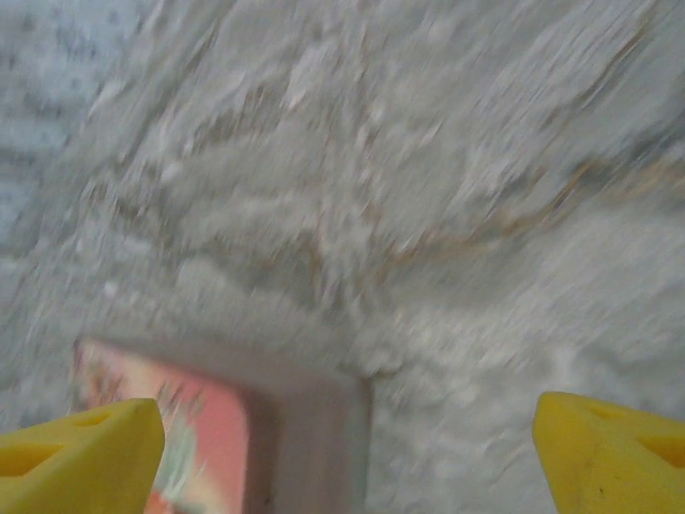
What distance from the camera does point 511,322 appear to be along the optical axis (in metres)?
0.181

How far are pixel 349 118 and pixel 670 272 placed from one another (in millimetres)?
178

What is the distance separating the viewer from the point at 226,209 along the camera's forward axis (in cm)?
32.3

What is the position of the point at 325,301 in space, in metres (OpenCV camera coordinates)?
(-0.011, 0.027, 0.250)

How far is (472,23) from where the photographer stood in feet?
0.676

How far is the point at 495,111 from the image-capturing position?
195 millimetres

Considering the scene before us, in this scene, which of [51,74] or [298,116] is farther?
[51,74]

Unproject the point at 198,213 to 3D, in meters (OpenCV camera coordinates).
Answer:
(-0.121, -0.036, 0.346)

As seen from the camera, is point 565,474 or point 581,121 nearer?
point 565,474

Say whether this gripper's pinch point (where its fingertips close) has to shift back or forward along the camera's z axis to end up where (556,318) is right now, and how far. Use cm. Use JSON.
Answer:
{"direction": "forward", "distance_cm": 7.6}

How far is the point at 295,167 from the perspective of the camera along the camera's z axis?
0.278 meters

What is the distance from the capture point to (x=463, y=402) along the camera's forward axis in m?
0.190

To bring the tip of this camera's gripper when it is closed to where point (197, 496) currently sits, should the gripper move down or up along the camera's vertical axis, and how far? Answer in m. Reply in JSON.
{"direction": "down", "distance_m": 0.063}

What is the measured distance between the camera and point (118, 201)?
450 mm

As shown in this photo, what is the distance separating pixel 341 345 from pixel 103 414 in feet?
0.539

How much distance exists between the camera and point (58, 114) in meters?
0.520

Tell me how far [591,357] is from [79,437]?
0.545 ft

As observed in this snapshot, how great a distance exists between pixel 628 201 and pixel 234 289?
0.244 meters

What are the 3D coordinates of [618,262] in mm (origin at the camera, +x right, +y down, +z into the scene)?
(104, 2, 157)

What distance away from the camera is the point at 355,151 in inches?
9.71

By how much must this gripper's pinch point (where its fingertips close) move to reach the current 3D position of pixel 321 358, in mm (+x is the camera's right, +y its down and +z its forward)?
(-15, 25, 154)

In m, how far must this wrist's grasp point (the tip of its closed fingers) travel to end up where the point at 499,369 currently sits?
0.111

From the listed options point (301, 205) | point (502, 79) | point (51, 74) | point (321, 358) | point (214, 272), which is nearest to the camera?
point (502, 79)

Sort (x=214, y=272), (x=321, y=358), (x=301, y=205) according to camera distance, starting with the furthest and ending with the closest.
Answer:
(x=214, y=272) → (x=301, y=205) → (x=321, y=358)

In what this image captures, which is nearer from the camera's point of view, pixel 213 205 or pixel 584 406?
pixel 584 406

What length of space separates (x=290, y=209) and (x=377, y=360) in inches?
4.53

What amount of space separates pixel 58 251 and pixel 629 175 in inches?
24.97
